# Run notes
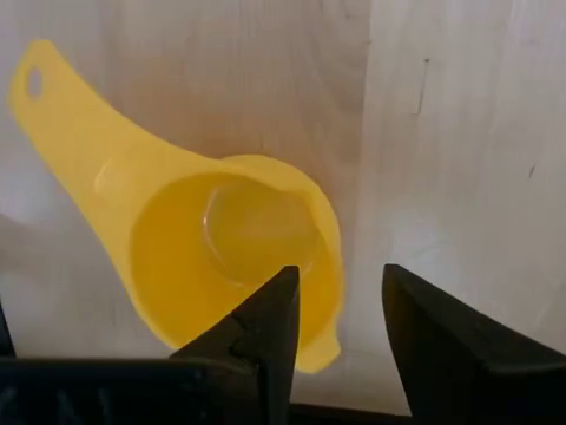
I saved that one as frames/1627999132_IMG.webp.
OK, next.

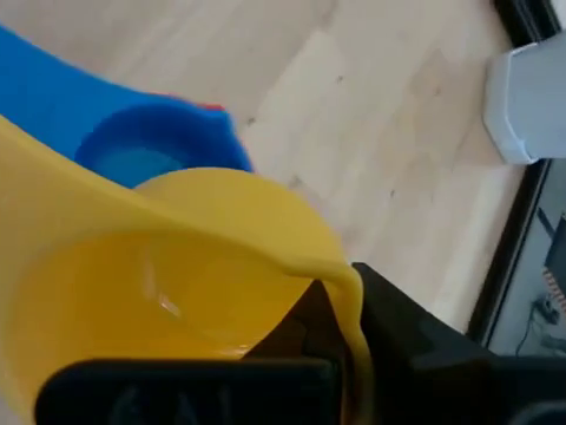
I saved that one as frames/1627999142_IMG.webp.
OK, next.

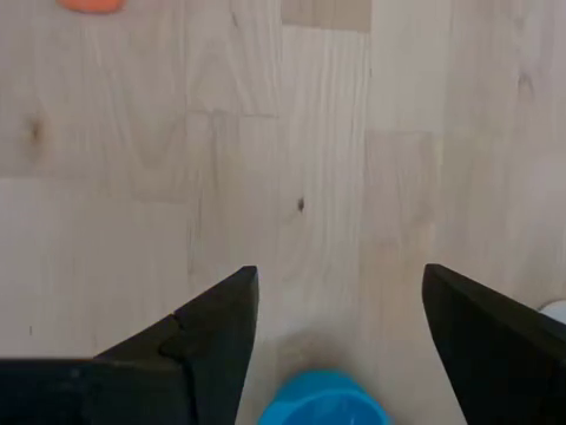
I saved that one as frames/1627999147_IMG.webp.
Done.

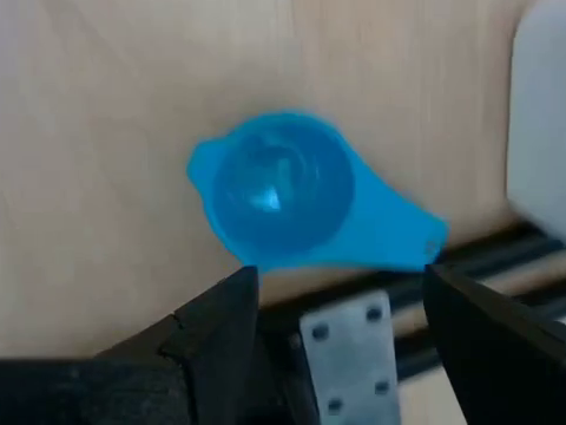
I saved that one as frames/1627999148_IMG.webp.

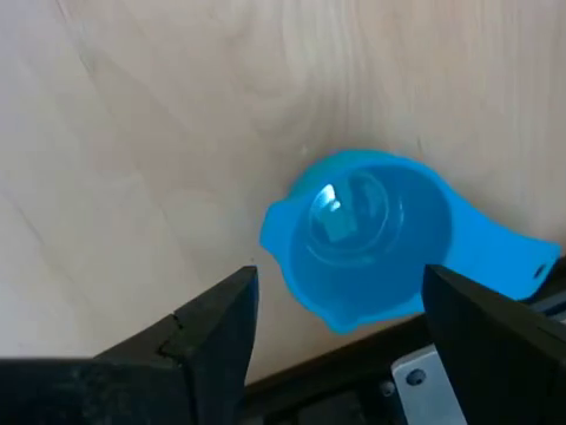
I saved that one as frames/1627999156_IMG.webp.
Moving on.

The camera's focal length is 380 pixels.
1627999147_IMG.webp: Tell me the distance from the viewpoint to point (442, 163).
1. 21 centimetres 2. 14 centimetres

1

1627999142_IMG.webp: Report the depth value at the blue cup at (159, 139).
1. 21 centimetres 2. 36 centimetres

1

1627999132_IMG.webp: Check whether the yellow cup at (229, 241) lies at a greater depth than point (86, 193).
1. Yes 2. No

1

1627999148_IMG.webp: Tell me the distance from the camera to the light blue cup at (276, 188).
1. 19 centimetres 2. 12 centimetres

1

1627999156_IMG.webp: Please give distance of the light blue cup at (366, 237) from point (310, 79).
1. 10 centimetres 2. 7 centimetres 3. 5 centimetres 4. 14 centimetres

2

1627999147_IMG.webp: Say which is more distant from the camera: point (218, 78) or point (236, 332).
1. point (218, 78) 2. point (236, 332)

1

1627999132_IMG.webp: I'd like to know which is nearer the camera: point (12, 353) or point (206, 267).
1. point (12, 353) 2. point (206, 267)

2

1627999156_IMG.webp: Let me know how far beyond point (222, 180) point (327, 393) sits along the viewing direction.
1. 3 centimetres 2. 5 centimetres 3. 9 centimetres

1

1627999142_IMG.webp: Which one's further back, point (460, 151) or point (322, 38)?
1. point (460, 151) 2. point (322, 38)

1

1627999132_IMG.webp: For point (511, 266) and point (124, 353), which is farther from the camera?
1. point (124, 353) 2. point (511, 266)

1

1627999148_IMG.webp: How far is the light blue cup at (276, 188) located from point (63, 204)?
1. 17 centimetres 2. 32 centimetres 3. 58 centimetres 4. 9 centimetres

4

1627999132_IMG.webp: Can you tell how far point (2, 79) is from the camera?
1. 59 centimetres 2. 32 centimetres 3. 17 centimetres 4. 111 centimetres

3

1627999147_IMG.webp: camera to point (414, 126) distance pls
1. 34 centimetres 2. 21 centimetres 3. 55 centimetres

2

